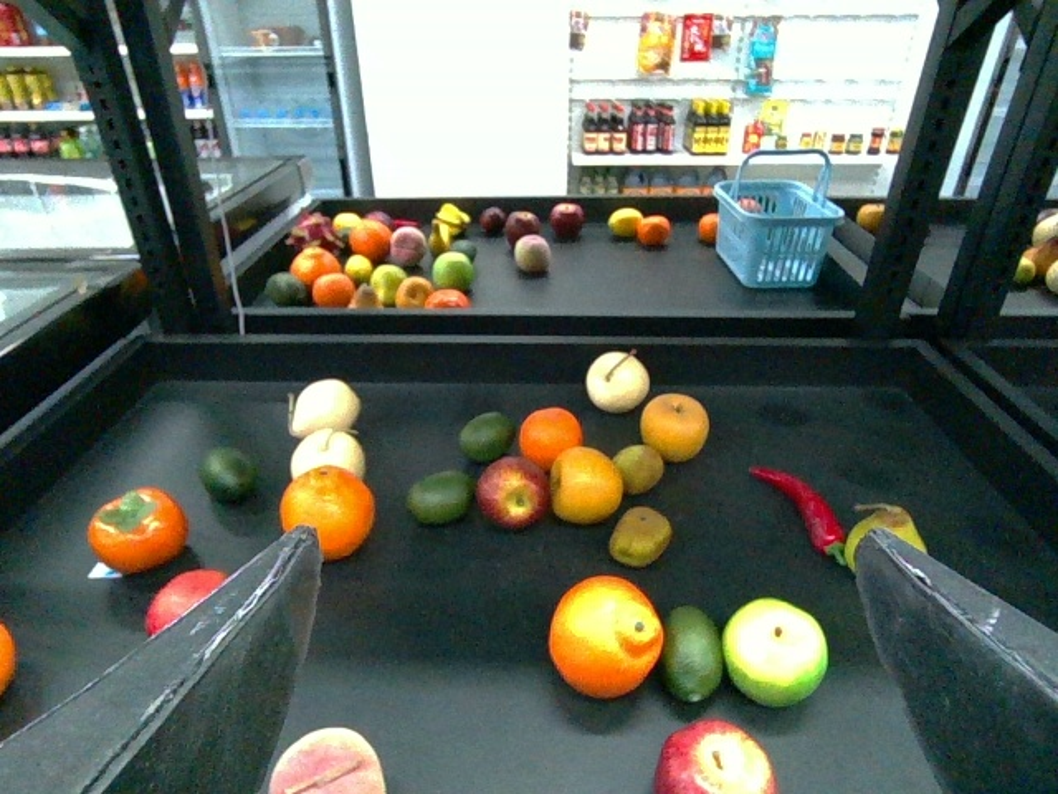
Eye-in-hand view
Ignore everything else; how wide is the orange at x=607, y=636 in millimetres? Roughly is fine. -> Approximately 91 millimetres.
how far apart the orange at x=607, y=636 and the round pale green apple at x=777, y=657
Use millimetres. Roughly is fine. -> Approximately 136 millimetres.
